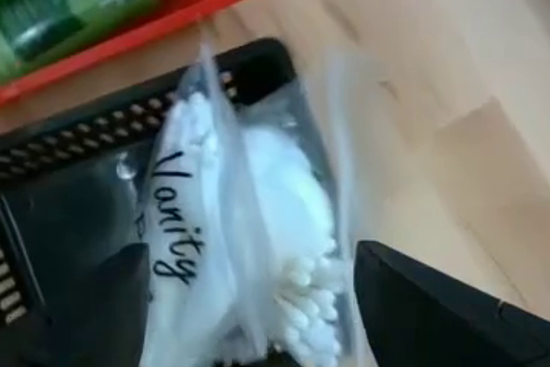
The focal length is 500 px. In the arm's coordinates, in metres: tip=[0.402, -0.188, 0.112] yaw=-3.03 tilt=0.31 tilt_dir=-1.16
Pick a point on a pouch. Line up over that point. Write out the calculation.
Pouch: at (234, 243)
Where the gripper would land: (264, 238)
Offset right in the picture ≈ -0.008 m
Offset up in the picture ≈ 0.000 m
Picture right, in the arm's axes = (cos(yaw), sin(yaw)) = (cos(-3.03), sin(-3.03)) = (-0.994, -0.111)
Picture up, in the arm's axes = (-sin(yaw), cos(yaw)) = (0.111, -0.994)
Move = offset right · picture right + offset up · picture up = -0.008 · (-0.994, -0.111) + 0.000 · (0.111, -0.994) = (0.008, 0.001) m
Target = tip + move = (0.402, -0.188) + (0.008, 0.001) = (0.410, -0.187) m
Length of the move = √(0.008² + 0.001²) = 0.008 m
Already lined up (within 0.02 m)? 0.008 < 0.02, so yes
